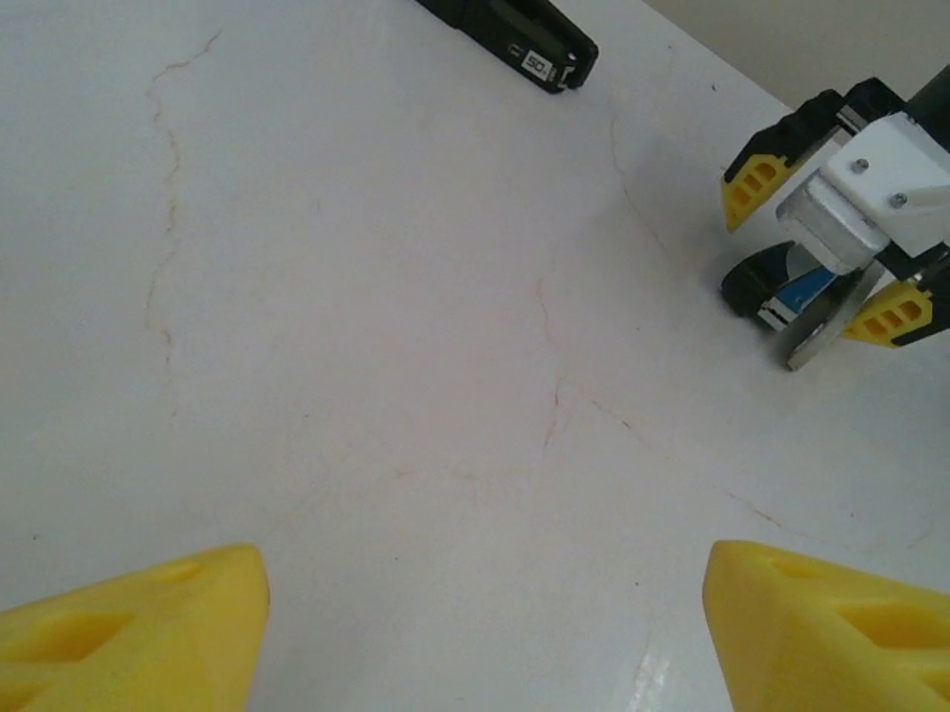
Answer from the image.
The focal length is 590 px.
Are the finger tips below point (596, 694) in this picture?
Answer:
no
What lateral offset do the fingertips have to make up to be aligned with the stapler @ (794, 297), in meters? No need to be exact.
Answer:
0.17 meters to the right
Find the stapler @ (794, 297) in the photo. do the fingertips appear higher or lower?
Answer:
lower
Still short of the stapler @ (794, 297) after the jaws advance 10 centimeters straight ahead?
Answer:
yes
